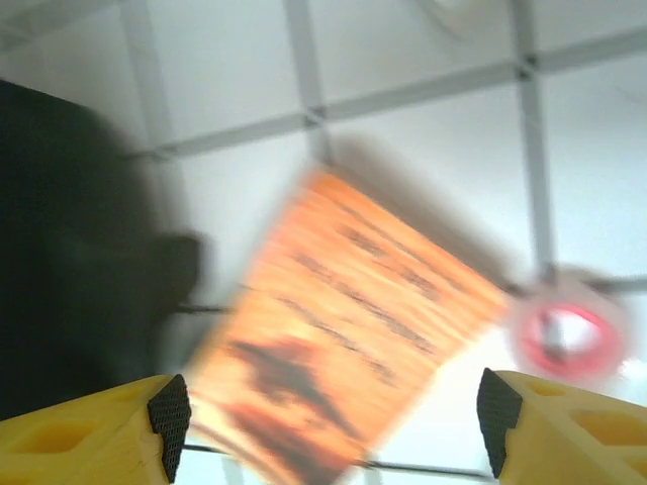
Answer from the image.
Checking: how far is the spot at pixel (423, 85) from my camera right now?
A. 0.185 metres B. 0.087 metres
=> A
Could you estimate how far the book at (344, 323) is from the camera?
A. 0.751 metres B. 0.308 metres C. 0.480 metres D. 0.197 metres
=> D
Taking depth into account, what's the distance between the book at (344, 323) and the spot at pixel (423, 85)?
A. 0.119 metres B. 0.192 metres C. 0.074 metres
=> A
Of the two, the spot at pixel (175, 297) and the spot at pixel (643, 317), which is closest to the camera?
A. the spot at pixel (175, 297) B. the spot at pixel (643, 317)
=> B
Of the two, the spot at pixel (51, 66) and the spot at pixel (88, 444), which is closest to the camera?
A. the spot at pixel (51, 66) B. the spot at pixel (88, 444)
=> B
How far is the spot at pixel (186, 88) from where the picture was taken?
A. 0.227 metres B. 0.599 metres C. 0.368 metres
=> A
